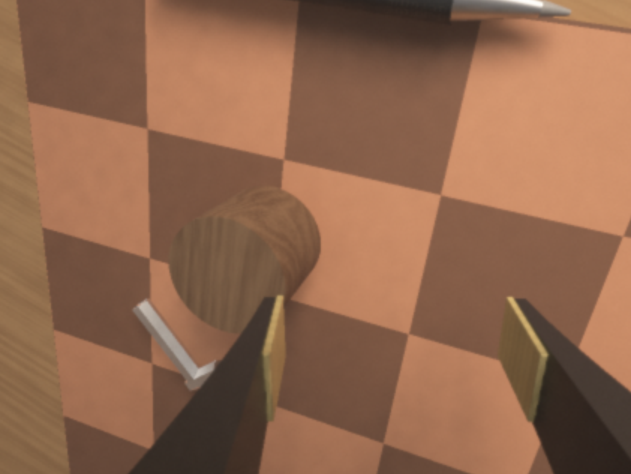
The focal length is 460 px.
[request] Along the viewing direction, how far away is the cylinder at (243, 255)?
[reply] 13.6 cm.
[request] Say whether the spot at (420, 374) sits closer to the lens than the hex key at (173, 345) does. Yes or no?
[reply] Yes.
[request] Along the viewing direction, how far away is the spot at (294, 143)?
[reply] 15.1 cm.
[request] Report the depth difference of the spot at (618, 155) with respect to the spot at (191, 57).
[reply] -3.3 cm.
